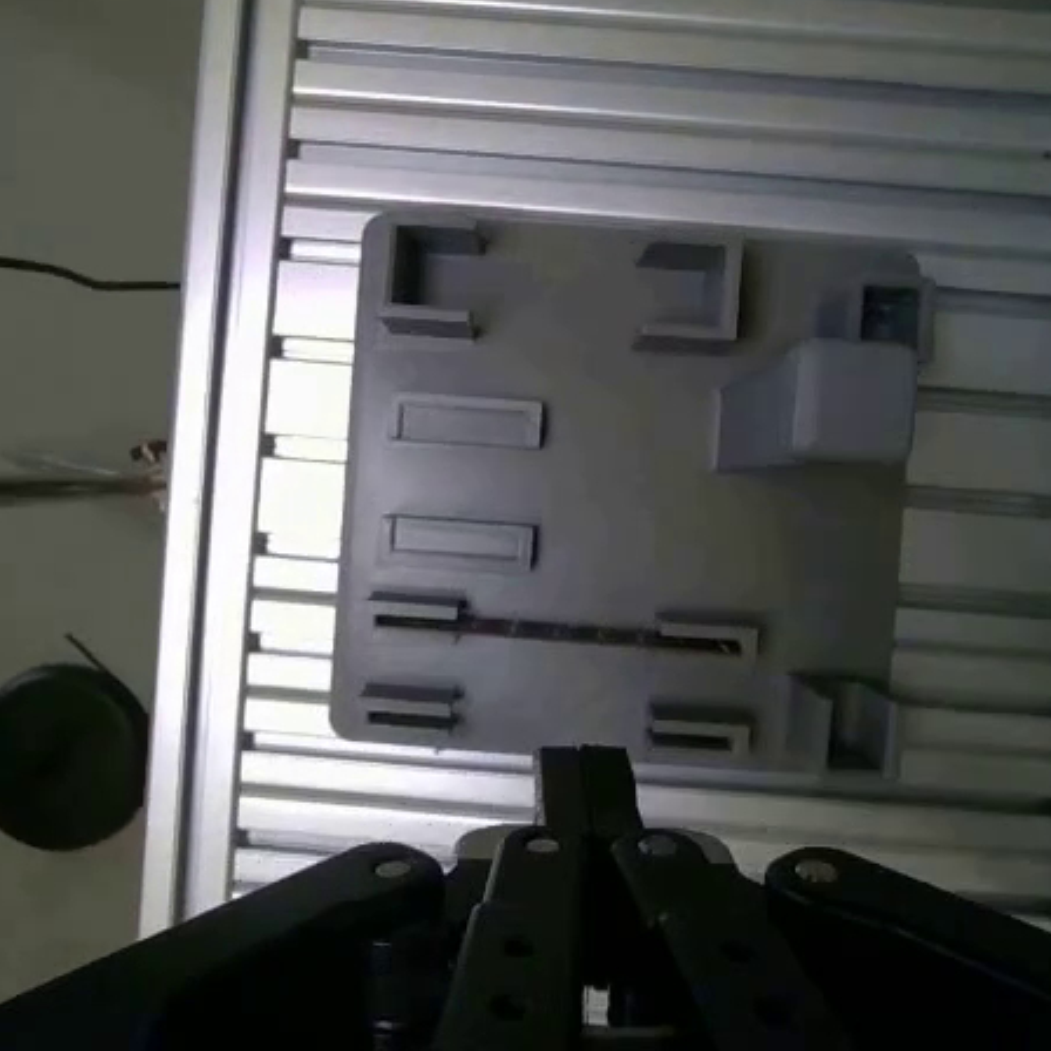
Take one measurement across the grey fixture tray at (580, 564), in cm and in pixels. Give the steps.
Actual size ≈ 21.4 cm
Edges: (350, 473), (900, 514)
Apparent size = √((900 − 350)² + (514 − 473)²) = 552 px
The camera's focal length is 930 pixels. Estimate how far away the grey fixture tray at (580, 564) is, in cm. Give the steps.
Distance = focal length × actual size / apparent size = 930 × 21.4 / 552 = 36.1 cm
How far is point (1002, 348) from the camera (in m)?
0.361
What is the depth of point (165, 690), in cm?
36.9
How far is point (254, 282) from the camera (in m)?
0.370
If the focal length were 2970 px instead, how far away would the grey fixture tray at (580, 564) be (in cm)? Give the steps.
Distance = focal length × actual size / apparent size = 2970 × 21.4 / 552 = 115.1 cm
